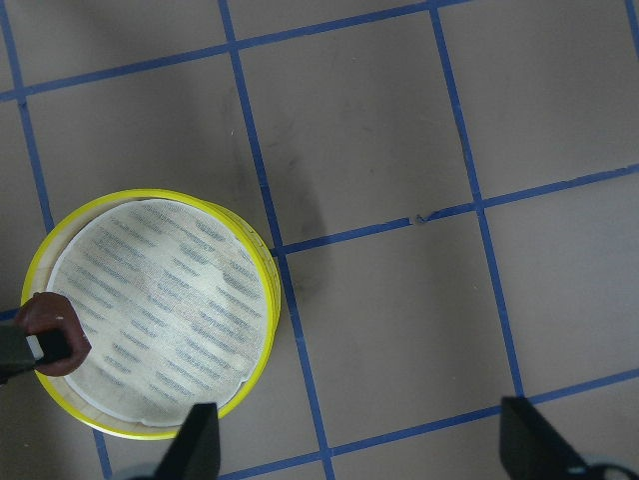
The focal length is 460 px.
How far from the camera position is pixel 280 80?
527mm

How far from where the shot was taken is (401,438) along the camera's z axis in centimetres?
53.8

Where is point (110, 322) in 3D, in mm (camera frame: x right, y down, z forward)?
(-202, 80, 434)

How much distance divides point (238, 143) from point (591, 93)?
421mm

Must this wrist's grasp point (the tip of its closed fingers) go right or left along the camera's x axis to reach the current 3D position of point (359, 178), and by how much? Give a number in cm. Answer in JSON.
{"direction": "right", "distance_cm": 2.9}

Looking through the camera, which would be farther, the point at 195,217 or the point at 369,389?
the point at 369,389

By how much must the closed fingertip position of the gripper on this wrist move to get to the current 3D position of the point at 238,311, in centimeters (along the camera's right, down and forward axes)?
(-9.4, 1.1, 27.9)

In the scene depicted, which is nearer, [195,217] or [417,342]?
[195,217]

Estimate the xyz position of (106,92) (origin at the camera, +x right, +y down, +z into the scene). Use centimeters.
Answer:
(-24.6, -16.2, 51.7)

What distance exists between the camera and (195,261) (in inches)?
17.22

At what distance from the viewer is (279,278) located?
52.9 centimetres

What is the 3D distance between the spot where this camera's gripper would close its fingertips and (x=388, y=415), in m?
0.410

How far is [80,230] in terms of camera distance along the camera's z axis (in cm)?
41.6

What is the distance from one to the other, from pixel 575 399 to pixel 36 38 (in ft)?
2.455

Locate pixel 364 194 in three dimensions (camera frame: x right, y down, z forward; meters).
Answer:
(0.046, -0.049, 0.533)

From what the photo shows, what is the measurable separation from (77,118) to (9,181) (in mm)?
103

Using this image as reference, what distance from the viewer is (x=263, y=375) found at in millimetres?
529

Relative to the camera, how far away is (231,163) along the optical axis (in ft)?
1.722

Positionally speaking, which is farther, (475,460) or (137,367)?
(475,460)

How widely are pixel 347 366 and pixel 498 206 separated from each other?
0.257 metres

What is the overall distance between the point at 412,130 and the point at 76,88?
38.3 centimetres

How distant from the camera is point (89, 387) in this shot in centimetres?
43.0

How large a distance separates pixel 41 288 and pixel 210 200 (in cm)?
18.8

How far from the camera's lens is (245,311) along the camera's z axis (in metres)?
0.439

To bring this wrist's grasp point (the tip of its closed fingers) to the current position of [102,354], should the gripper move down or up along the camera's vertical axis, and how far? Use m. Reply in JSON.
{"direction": "down", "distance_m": 0.050}
